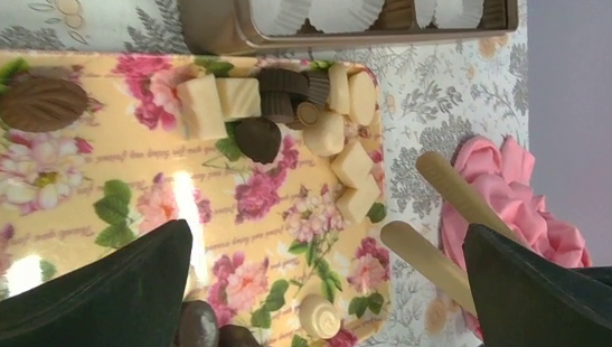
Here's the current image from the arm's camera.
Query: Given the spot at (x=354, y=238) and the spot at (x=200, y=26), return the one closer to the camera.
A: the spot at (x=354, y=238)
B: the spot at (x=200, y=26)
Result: B
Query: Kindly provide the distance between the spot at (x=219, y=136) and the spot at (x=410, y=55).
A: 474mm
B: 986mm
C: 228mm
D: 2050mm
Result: C
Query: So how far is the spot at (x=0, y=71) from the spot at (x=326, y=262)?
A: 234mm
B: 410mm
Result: A
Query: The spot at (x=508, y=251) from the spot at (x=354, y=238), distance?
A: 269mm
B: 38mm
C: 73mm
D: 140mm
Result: A
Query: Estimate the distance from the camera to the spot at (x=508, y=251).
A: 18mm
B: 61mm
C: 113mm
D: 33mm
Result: C
